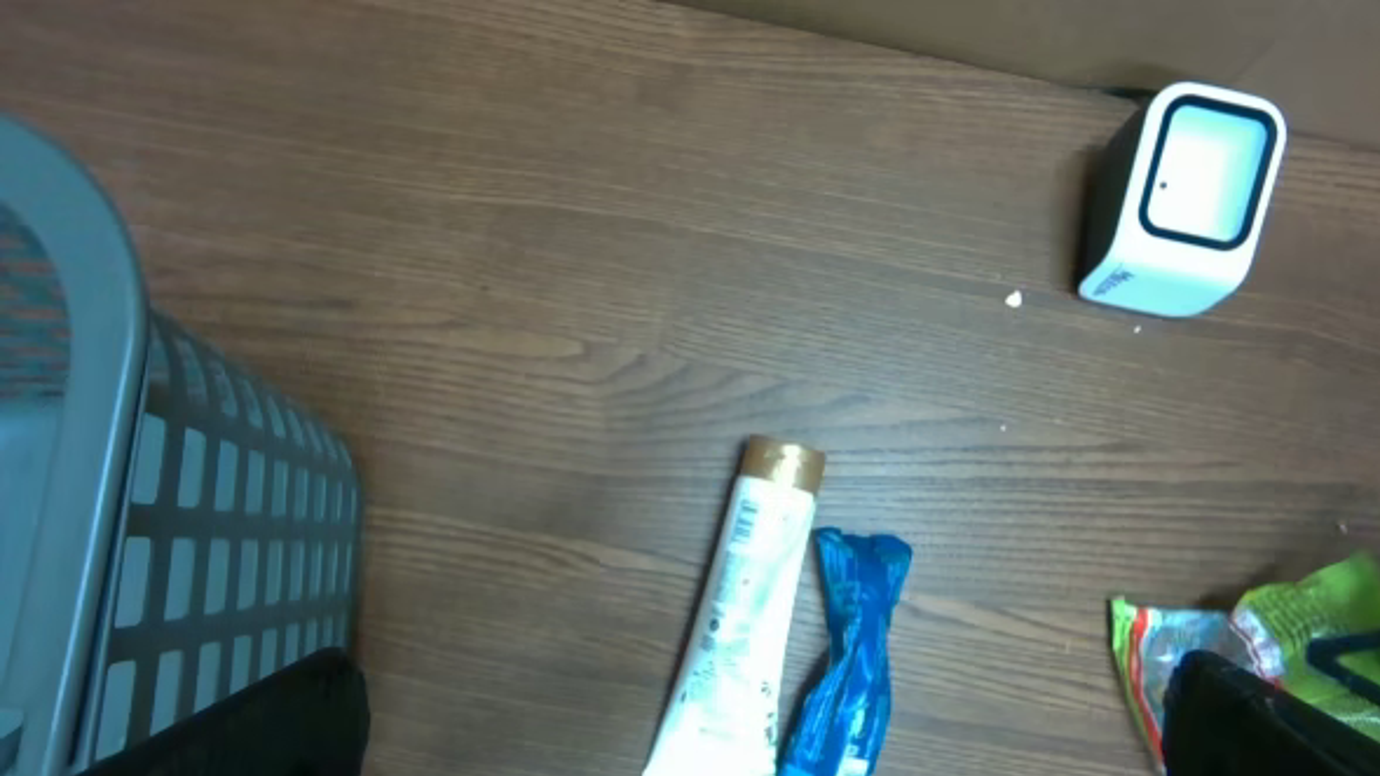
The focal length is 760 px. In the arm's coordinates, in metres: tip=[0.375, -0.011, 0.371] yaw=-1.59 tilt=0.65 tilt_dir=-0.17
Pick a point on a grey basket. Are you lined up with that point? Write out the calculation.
Grey basket: at (179, 505)
Going straight down, the gripper lands at: (679, 596)
Gap right in the picture ≈ -0.166 m
Gap up in the picture ≈ 0.034 m
Picture right, in the arm's axes = (cos(yaw), sin(yaw)) = (cos(-1.59), sin(-1.59)) = (-0.019, -1.000)
Picture up, in the arm's axes = (-sin(yaw), cos(yaw)) = (1.000, -0.019)
Move = gap right × picture right + gap up × picture up = -0.166 × (-0.019, -1.000) + 0.034 × (1.000, -0.019) = (0.037, 0.165) m
Goal = tip + move = (0.375, -0.011) + (0.037, 0.165) = (0.412, 0.154) m
Length of the move = √(0.037² + 0.165²) = 0.169 m
Lined up (within 0.02 m)? 0.169 ≥ 0.02, so no
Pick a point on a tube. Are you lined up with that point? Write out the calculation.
Tube: at (711, 763)
Going straight down, the gripper lands at: (679, 596)
Gap right in the picture ≈ 0.020 m
Gap up in the picture ≈ -0.093 m
Picture right, in the arm's axes = (cos(yaw), sin(yaw)) = (cos(-1.59), sin(-1.59)) = (-0.019, -1.000)
Picture up, in the arm's axes = (-sin(yaw), cos(yaw)) = (1.000, -0.019)
Move = gap right × picture right + gap up × picture up = 0.020 × (-0.019, -1.000) + (-0.093) × (1.000, -0.019) = (-0.093, -0.018) m
Goal = tip + move = (0.375, -0.011) + (-0.093, -0.018) = (0.282, -0.029) m
Length of the move = √((-0.093)² + (-0.018)²) = 0.095 m
Lined up (within 0.02 m)? 0.095 ≥ 0.02, so no
